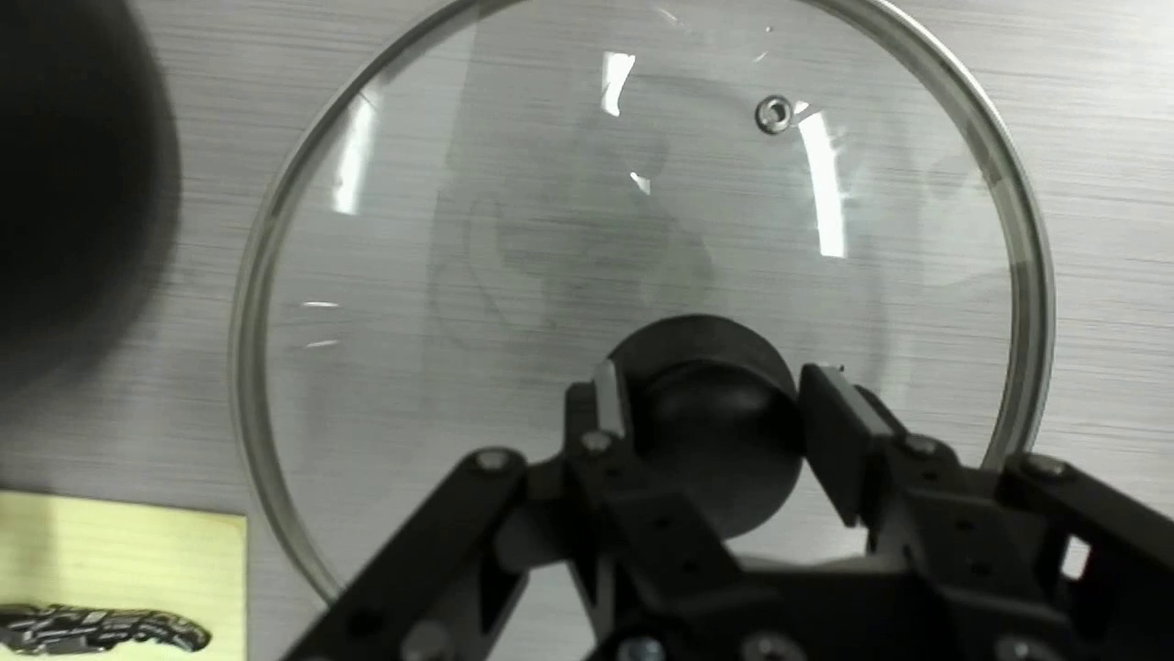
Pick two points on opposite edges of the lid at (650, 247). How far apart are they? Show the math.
Real span ≈ 23.0 cm
Edge pixels: (234, 331), (1022, 174)
Span in the image = √((1022 - 234)² + (331 - 174)²) = 803 px
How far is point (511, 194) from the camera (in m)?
0.271
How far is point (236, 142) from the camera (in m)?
0.286
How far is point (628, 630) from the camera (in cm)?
8.8
